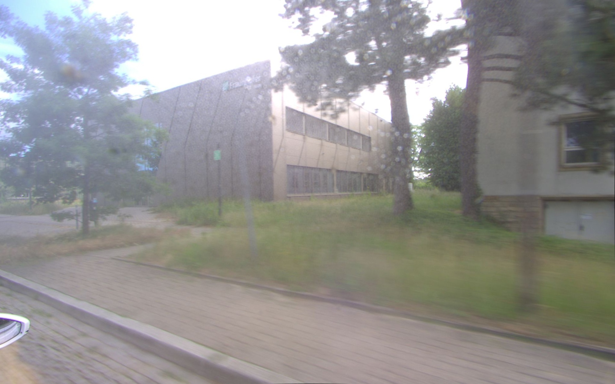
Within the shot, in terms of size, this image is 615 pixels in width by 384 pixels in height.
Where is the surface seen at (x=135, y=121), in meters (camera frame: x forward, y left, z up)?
(10.14, 5.55, 2.38)

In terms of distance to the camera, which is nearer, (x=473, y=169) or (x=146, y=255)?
(x=146, y=255)

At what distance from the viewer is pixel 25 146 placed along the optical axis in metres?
8.62

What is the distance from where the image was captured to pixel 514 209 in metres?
14.0

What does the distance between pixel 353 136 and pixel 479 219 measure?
2201cm

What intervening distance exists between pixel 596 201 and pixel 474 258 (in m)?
11.5

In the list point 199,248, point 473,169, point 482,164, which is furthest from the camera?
point 482,164

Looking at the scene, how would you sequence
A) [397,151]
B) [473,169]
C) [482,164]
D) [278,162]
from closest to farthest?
[473,169]
[397,151]
[482,164]
[278,162]

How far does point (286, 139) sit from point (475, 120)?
44.9ft

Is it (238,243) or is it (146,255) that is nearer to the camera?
(238,243)

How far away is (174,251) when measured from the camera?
6.73 metres

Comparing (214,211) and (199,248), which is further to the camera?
(214,211)

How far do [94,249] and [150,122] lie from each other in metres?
4.04

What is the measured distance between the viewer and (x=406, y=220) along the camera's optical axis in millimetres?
10517

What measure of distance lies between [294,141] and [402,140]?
506 inches

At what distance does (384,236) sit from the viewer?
7.69 metres

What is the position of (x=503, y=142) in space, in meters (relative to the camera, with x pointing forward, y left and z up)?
(14.16, -8.80, 2.39)

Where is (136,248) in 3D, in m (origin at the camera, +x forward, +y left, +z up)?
(8.20, 4.46, -1.27)

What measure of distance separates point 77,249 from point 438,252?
27.6ft

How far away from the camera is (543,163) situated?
527 inches

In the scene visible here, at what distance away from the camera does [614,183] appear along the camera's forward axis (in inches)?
482

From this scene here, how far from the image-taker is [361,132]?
112 feet

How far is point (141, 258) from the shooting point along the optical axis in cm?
649
